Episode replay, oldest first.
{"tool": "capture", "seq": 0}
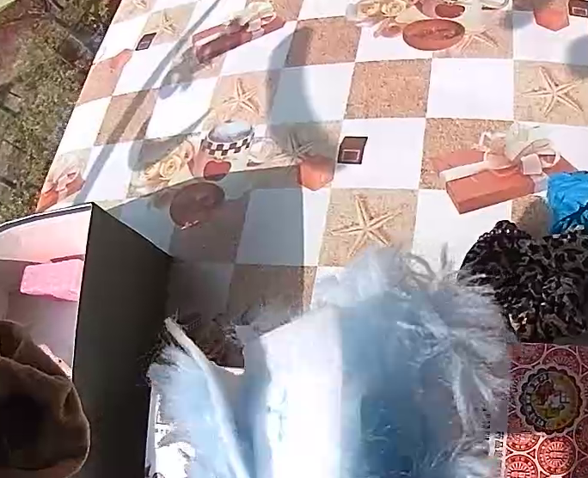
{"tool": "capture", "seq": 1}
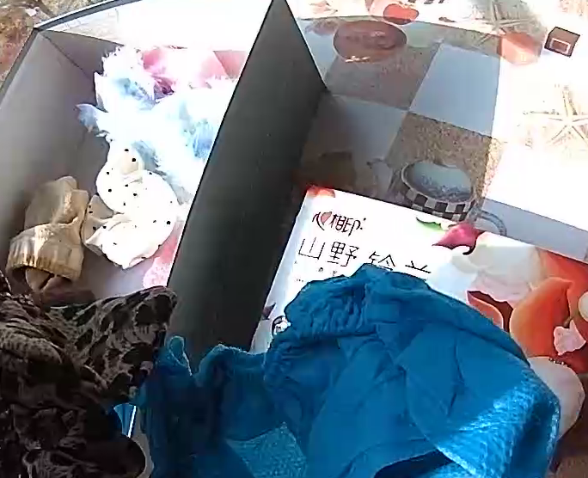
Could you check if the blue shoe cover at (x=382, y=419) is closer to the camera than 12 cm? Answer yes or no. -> Yes
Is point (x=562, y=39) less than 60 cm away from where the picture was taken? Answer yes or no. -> Yes
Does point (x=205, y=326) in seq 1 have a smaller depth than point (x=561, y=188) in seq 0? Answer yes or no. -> Yes
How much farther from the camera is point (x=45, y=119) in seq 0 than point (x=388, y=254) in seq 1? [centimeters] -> 132.3 cm
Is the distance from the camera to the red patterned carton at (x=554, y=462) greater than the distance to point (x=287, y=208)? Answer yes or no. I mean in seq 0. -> No
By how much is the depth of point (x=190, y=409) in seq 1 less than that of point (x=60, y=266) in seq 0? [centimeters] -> 28.9 cm
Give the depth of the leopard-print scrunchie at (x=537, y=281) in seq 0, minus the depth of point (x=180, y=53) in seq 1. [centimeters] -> -6.0 cm
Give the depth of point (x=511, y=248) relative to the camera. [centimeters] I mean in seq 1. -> 21.9 cm
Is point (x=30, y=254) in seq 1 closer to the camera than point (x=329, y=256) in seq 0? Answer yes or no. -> Yes
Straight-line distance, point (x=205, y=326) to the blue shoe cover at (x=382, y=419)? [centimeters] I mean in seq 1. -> 18.9 cm
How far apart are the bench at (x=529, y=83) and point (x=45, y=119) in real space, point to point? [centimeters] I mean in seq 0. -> 155.4 cm
